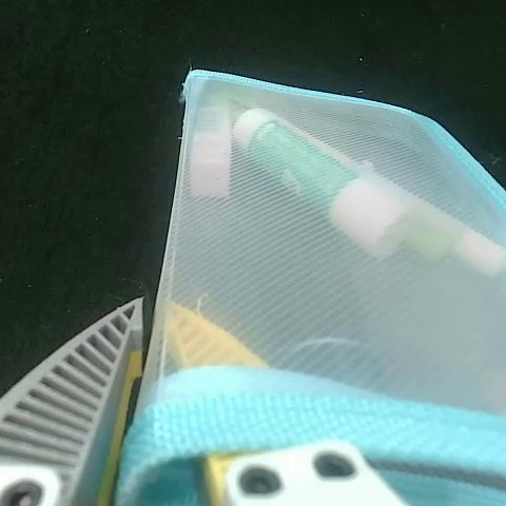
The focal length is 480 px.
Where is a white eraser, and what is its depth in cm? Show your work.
Position in the image: (213, 158)
Edges: (190, 151), (230, 151)
Size in the image = 230 - 190 = 40 px
Actual size ≈ 2.3 cm
Distance from the camera = focal length * actual size / size in the image = 480 * 2.3 / 40 = 27.6 cm
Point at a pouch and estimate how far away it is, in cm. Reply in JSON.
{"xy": [326, 274], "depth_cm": 24.1}
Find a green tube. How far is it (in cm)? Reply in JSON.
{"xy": [294, 158], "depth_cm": 27.3}
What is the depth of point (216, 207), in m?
0.250
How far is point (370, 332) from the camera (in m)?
0.225
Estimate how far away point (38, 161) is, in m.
0.281
